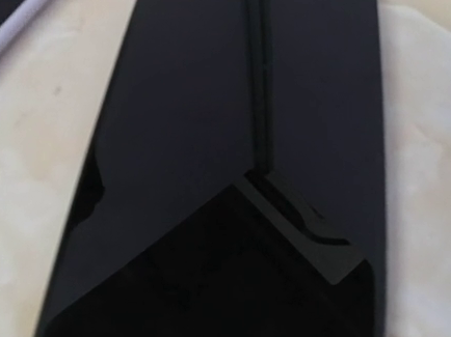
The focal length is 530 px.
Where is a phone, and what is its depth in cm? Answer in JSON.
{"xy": [218, 273], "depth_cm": 11.0}
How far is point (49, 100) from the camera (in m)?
0.15
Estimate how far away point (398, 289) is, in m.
0.11
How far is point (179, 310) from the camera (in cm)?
10.6
